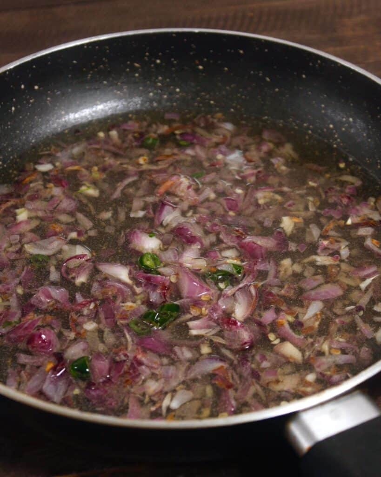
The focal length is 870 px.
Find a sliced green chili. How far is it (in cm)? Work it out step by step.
Position in the image: (162, 315)
Edges: (144, 322), (179, 308)
Apparent span = √((179 − 144)² + (322 − 308)²) = 38 px
True span ≈ 2.1 cm
Distance from the camera = focal length × true span ÷ apparent span = 870 × 2.1 ÷ 38 = 48.1 cm
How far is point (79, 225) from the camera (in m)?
0.544
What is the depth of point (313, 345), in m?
0.477
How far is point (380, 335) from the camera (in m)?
0.484
